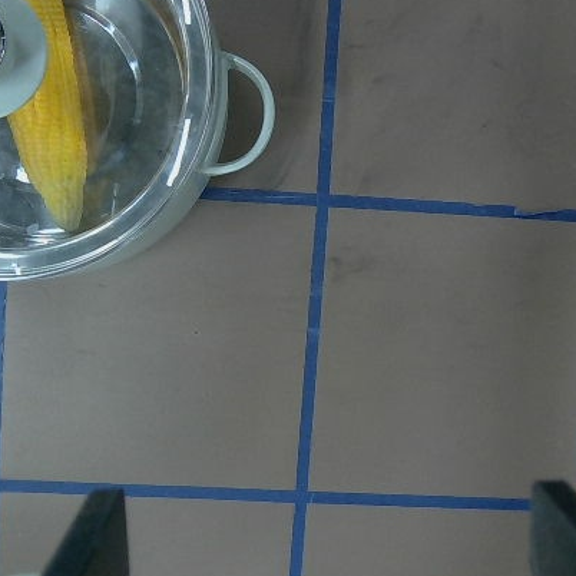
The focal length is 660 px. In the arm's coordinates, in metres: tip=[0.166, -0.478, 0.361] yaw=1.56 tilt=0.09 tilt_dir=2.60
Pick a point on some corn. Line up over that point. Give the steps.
Corn: pixel (49, 135)
Where the gripper would land: (271, 320)
Gap right in the picture: about -0.139 m
Gap up in the picture: about 0.130 m
Picture right, in the arm's axes = (cos(yaw), sin(yaw)) = (cos(1.56), sin(1.56)) = (0.011, 1.000)
Picture up, in the arm's axes = (-sin(yaw), cos(yaw)) = (-1.000, 0.011)
Move = gap right * picture right + gap up * picture up = -0.139 * (0.011, 1.000) + 0.130 * (-1.000, 0.011) = (-0.132, -0.138) m
Goal = tip + move = (0.166, -0.478) + (-0.132, -0.138) = (0.034, -0.616) m
Length of the move = sqrt((-0.132)^2 + (-0.138)^2) = 0.191 m
Lined up before moving (within 0.02 m)? 0.191 >= 0.02, so no
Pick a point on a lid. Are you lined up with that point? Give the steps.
Lid: pixel (17, 70)
Where the gripper would land: (271, 320)
Gap right in the picture: about -0.131 m
Gap up in the picture: about 0.149 m
Picture right, in the arm's axes = (cos(yaw), sin(yaw)) = (cos(1.56), sin(1.56)) = (0.011, 1.000)
Picture up, in the arm's axes = (-sin(yaw), cos(yaw)) = (-1.000, 0.011)
Move = gap right * picture right + gap up * picture up = -0.131 * (0.011, 1.000) + 0.149 * (-1.000, 0.011) = (-0.150, -0.129) m
Goal = tip + move = (0.166, -0.478) + (-0.150, -0.129) = (0.016, -0.607) m
Length of the move = sqrt((-0.150)^2 + (-0.129)^2) = 0.198 m
Lined up (within 0.02 m)? 0.198 >= 0.02, so no
